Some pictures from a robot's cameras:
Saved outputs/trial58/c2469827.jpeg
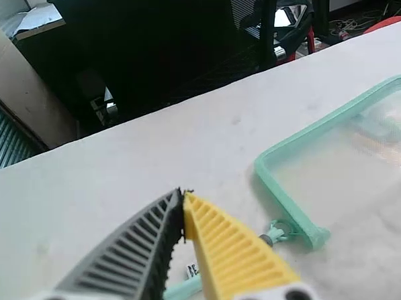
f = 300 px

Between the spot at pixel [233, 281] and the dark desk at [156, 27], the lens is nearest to the spot at pixel [233, 281].
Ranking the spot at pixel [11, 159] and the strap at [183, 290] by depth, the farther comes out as the spot at pixel [11, 159].
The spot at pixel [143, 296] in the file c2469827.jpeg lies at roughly 8.1 cm from the camera.
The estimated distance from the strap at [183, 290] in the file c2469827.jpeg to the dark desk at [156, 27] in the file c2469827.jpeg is 54.0 cm.
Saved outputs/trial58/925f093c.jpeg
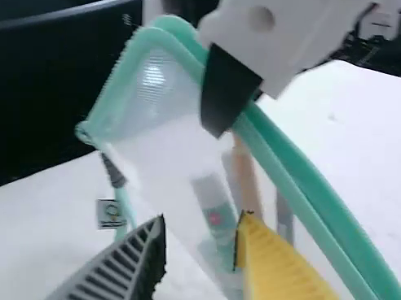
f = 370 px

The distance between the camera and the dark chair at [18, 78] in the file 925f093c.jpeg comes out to 66.7 cm.
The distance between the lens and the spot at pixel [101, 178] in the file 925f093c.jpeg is 45.0 cm.
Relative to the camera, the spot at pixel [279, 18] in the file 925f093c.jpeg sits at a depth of 12.4 cm.
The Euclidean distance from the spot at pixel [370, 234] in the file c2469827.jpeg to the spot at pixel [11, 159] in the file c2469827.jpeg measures 113.5 cm.
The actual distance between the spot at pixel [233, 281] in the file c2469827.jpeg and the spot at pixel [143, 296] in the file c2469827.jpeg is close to 2.5 cm.
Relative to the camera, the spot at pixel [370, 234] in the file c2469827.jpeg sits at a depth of 26.8 cm.
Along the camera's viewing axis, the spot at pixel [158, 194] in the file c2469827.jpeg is 37.3 cm out.
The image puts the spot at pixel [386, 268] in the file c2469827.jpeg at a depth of 24.3 cm.
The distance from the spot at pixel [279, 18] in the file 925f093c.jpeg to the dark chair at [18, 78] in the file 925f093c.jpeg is 65.8 cm.
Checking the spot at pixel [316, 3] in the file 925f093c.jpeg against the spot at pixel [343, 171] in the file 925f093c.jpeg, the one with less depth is the spot at pixel [316, 3] in the file 925f093c.jpeg.
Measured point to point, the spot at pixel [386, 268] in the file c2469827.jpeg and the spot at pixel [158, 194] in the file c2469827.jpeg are 24.3 cm apart.
